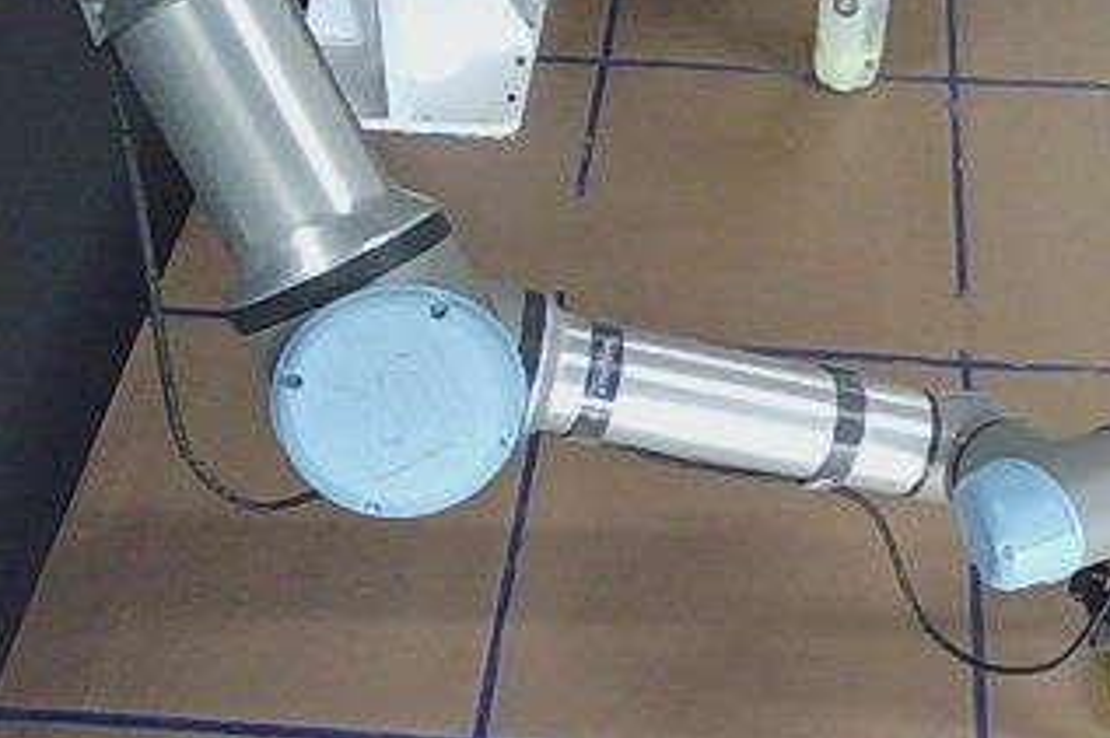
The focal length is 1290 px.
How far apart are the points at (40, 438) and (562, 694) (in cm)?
61.8
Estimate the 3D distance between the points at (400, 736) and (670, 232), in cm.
57.4
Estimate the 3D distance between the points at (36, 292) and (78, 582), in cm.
30.6
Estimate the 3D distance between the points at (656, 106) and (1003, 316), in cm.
45.9
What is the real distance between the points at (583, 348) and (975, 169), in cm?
73.0
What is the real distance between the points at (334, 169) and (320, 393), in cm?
10.6
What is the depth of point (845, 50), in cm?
139.8
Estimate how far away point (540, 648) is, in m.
1.07
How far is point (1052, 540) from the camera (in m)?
0.74
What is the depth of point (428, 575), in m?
1.11
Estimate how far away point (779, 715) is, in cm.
104.0
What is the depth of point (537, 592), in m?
1.10
